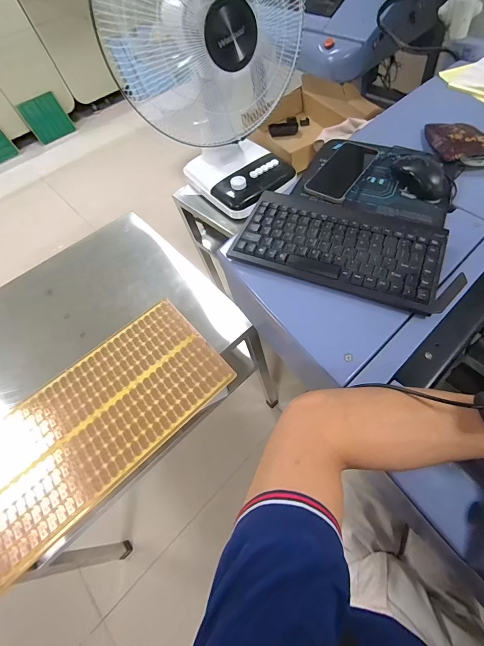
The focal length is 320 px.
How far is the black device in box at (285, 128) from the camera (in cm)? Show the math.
Edge pixels: (269, 133), (298, 123)
Actual size ≈ 11.5 cm
Apparent size = √((298 − 269)² + (133 − 123)²) = 31 px
Depth = focal length × actual size / apparent size = 320 × 11.5 / 31 = 118.7 cm
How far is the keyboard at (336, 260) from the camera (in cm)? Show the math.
Edge pixels: (237, 235), (439, 283)
Actual size ≈ 31.3 cm
Apparent size = √((439 − 237)² + (283 − 235)²) = 208 px
Depth = focal length × actual size / apparent size = 320 × 31.3 / 208 = 48.2 cm
